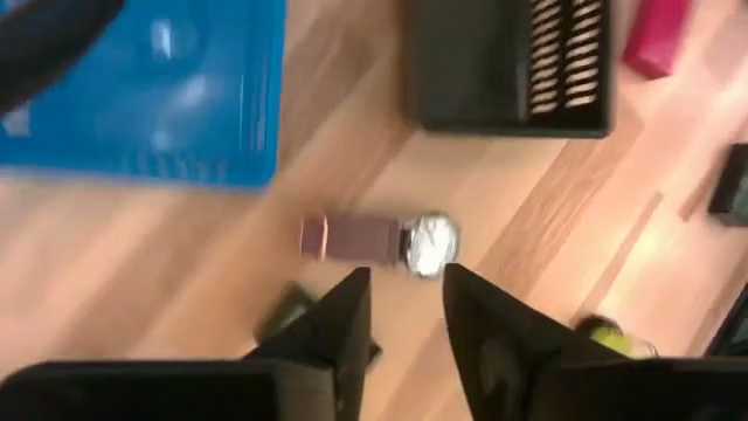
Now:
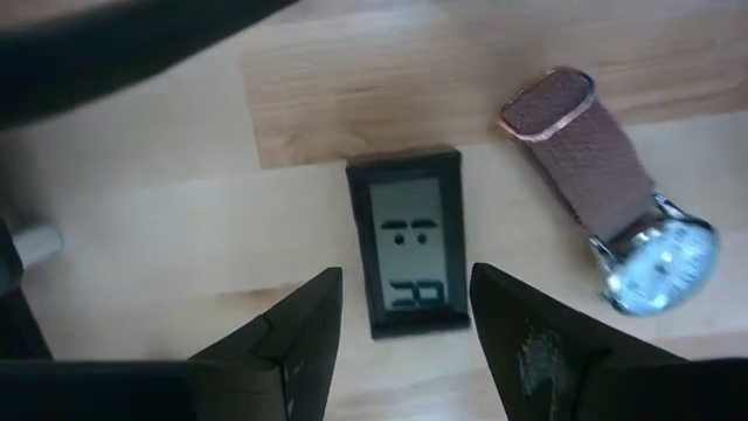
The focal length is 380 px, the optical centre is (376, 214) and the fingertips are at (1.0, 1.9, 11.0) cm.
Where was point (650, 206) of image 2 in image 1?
[401, 224]
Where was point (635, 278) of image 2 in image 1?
[422, 256]
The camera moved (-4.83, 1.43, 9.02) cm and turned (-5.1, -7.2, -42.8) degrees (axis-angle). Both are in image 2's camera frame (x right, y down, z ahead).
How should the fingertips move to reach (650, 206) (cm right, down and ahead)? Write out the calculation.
Match in image 1: (401, 224)
Lens distortion: small
Without the rotation = (401, 224) rotated by (5.1, 7.2, 42.8) degrees = (444, 225)
Parallax in x = 444 - 650 = -206 px
Pixels from centre = 444 - 376 = 68 px
Depth = (focal length * move right - pixels from centre * move ahead) / parallax = (380 * (-4.83) - 68 * 9.02) / (-206) = (-1835.4 - 613.36) / (-206) = -2448.76 / (-206) = 11.9 cm
Right of the camera = (x - centre x) * depth / focal length = (650 - 376) * 11.9 / 380 = 8.6 cm
Down from the camera = (y - centre y) * depth / focal length = (206 - 214) * 11.9 / 380 = -0.3 cm
From the fingertips = (right, down, depth) - fingertips = (8.6, -0.3, 11.9) - (1.0, 1.9, 11.0) = (7.6, -2.2, 0.9) cm
Between the fingers? no
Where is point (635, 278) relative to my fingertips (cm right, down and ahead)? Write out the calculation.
Match in image 1: (422, 256)
Lens distortion: small
Without the rotation = (422, 256) rotated by (5.1, 7.2, 42.8) degrees = (437, 263)
Parallax in x = 437 - 635 = -198 px
Pixels from centre = 437 - 376 = 61 px
Depth = (focal length * move right - pixels from centre * move ahead) / parallax = (380 * (-4.83) - 61 * 9.02) / (-198) = (-1835.4 - 550.22) / (-198) = -2385.62 / (-198) = 12.0 cm
Right of the camera: about 8.3 cm
Down from the camera: about 2.1 cm
From the fingertips = (right, down, depth) - fingertips = (8.3, 2.1, 12.0) - (1.0, 1.9, 11.0) = (7.3, 0.2, 1.0) cm
Between the fingers? no
